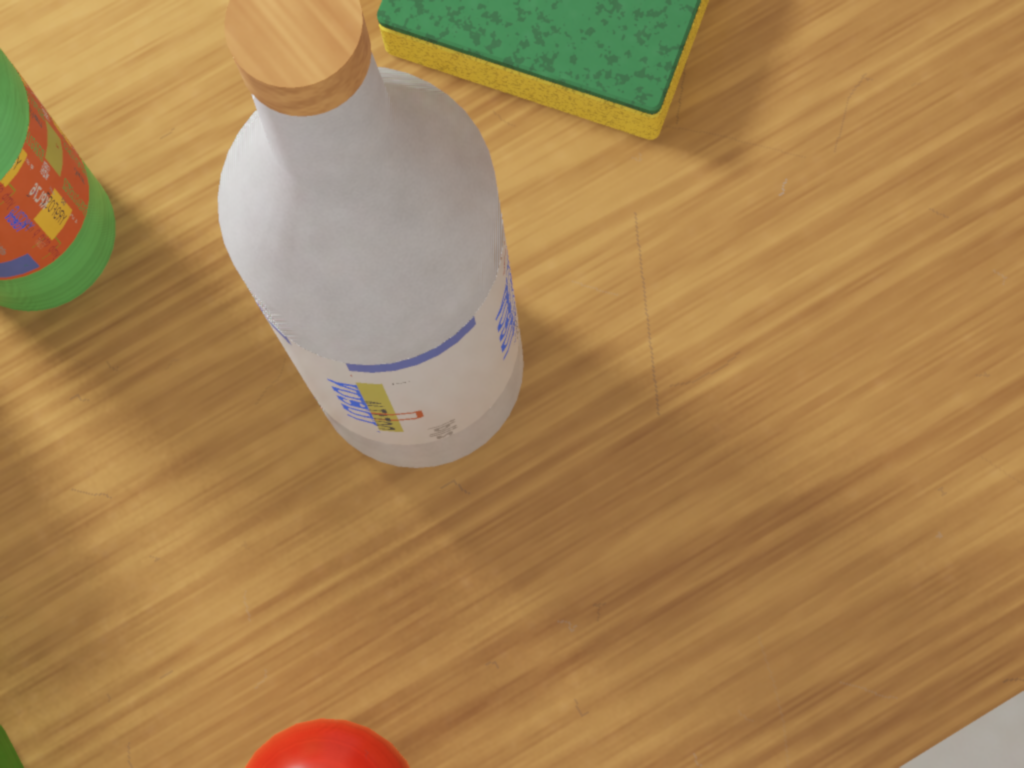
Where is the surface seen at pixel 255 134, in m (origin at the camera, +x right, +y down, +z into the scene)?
(-0.065, -0.063, 0.510)

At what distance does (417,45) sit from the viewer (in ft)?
2.40

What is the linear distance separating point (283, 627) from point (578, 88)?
21.8 centimetres

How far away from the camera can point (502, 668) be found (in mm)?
698

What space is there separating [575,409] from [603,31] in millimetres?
136

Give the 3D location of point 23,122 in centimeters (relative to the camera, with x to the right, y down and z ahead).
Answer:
(-15.2, -8.1, 62.5)

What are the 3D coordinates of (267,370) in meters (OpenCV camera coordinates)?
(-0.089, -0.005, 0.727)

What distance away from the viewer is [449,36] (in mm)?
720

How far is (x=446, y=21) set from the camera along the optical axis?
2.366ft

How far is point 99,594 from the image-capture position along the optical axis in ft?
2.33

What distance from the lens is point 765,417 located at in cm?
71.4

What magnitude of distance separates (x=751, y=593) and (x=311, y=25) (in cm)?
33.2

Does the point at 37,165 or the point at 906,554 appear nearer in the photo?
the point at 37,165

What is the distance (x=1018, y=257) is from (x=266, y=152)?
33.3 cm

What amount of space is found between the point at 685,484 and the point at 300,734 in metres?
0.16

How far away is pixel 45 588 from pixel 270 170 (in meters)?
0.27

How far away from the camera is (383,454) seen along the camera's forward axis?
2.298 ft

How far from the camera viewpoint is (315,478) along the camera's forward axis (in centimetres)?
71.7

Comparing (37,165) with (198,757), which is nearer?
(37,165)

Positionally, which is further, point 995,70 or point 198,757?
point 995,70

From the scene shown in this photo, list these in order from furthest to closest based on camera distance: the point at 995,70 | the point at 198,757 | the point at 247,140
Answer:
the point at 995,70 > the point at 198,757 > the point at 247,140

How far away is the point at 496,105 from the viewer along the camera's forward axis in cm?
74.7

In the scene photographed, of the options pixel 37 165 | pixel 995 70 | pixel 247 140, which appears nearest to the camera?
pixel 247 140
